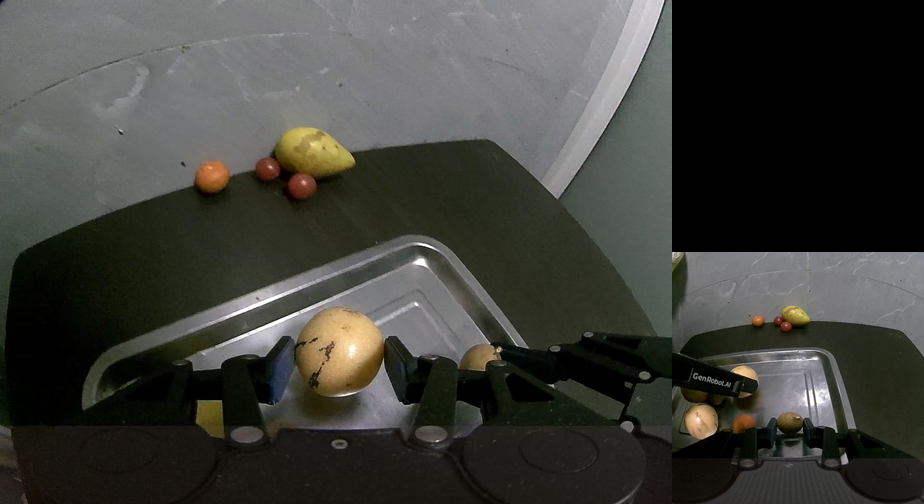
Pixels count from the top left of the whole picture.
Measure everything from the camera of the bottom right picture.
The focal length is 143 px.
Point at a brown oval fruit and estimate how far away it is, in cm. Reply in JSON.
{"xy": [789, 422], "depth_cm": 13.0}
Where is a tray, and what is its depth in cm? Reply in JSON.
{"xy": [842, 388], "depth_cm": 18.6}
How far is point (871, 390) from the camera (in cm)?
20.0
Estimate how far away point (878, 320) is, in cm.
32.2
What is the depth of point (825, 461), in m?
0.055
